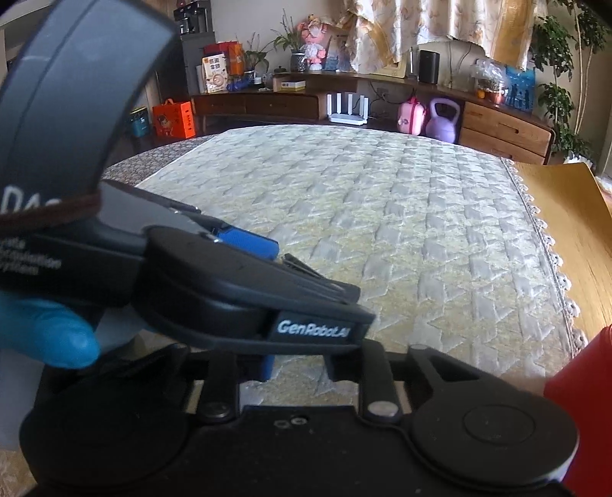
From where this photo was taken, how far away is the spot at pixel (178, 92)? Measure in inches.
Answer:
Approx. 77.8 in
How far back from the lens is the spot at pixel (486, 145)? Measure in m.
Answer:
Approx. 1.155 m
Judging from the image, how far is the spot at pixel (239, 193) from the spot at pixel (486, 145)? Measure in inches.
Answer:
Approx. 56.4 in
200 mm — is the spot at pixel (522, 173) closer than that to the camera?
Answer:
Nope
